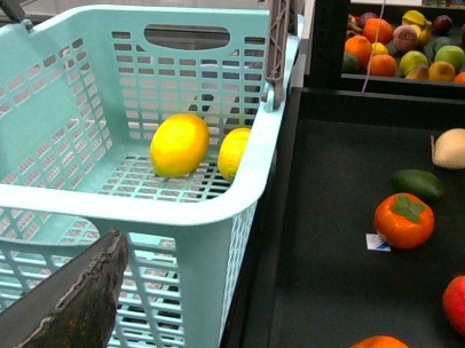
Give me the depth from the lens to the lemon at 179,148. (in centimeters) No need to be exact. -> 53 centimeters
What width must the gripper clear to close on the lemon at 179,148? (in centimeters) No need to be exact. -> 7 centimeters
